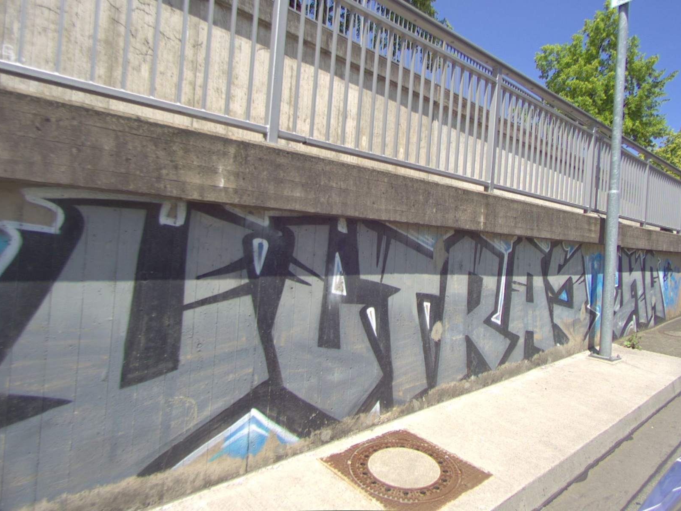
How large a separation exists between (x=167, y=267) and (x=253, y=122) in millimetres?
936

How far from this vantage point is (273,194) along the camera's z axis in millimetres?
2412

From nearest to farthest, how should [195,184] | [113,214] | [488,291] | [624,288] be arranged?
[113,214]
[195,184]
[488,291]
[624,288]

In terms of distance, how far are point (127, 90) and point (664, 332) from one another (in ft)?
26.6

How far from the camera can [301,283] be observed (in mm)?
2699

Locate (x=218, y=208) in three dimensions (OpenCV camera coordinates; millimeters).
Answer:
(-666, -248, 2338)

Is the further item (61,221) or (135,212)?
(135,212)

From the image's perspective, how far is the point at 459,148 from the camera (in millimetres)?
3749

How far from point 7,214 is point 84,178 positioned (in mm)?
319

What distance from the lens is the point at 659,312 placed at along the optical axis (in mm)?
7452

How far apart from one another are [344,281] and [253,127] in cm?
112

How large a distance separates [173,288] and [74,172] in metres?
0.67

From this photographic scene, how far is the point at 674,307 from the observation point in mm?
8116

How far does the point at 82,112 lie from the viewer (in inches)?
71.6

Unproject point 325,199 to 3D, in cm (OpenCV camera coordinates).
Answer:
(-9, -34, 267)

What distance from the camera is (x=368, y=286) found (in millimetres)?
3043

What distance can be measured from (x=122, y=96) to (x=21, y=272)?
898 mm

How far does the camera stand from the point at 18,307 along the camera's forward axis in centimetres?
180

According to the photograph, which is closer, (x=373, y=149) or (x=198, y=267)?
(x=198, y=267)

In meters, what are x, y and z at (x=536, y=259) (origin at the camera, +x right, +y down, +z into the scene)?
(2.16, 0.04, 4.61)

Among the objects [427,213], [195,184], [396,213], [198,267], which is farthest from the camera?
[427,213]

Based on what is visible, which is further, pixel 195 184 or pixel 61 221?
pixel 195 184

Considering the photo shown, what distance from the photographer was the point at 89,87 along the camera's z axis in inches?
78.0
